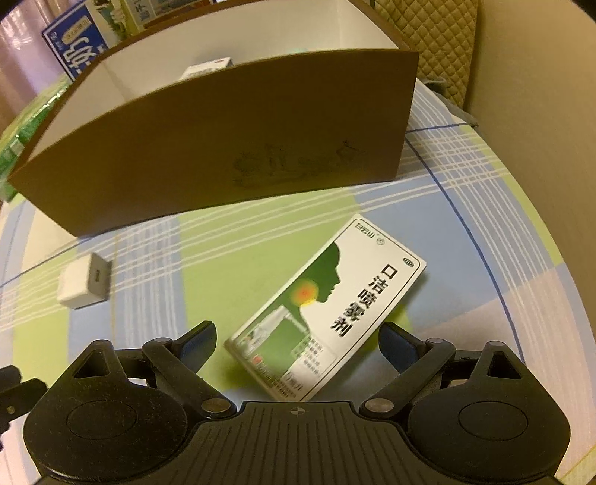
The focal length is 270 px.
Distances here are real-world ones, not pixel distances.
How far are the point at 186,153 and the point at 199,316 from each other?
0.377 feet

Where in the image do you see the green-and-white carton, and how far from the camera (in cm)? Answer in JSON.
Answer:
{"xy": [335, 299], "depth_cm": 15.0}

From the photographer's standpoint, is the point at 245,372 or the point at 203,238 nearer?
the point at 245,372

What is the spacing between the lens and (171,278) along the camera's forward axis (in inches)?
8.14

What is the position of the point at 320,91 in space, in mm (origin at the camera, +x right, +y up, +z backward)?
(13, 93, -137)

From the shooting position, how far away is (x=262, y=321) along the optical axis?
15.0 cm

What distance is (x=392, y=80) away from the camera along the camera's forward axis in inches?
5.05

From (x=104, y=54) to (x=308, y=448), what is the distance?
46.9 centimetres

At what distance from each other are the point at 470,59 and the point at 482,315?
29.59 inches

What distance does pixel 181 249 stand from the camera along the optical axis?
217 mm

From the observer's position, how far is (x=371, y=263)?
155 mm

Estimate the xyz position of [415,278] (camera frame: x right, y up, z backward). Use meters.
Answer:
(0.067, -0.012, -0.148)

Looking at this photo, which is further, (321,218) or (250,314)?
(321,218)

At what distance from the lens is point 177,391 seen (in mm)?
62

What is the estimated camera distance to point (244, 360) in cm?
14.2

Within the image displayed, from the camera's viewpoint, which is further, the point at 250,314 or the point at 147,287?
the point at 147,287

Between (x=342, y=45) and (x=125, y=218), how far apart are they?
0.338 m

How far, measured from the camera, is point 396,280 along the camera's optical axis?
5.86 inches
